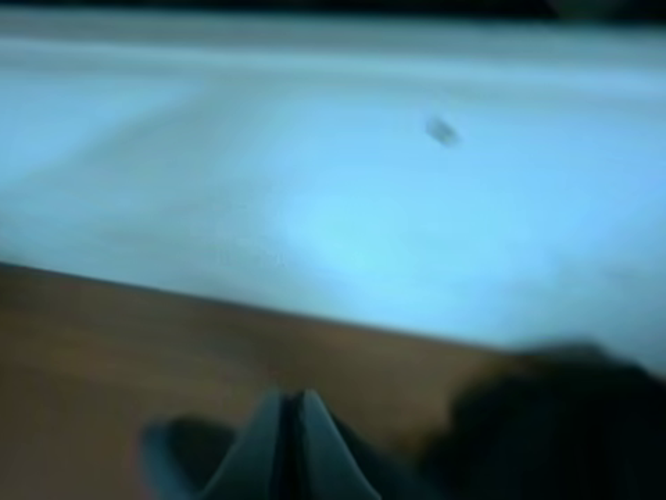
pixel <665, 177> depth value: 36.5 centimetres.
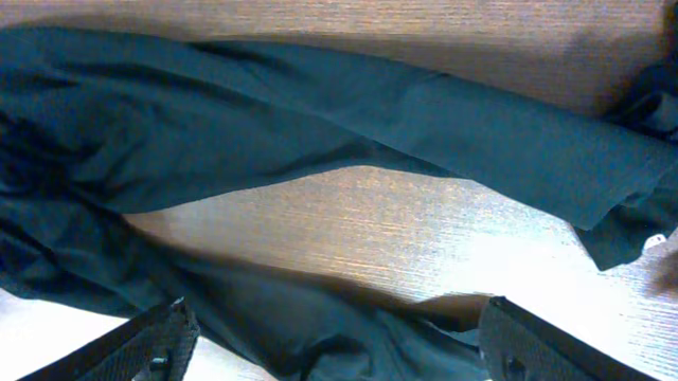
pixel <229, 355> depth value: 33.7 centimetres.
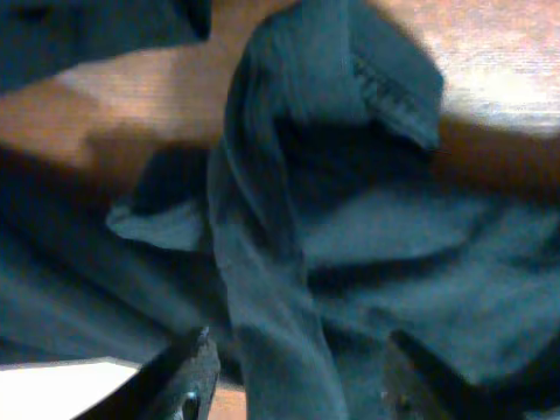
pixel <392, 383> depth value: 8.6 centimetres.
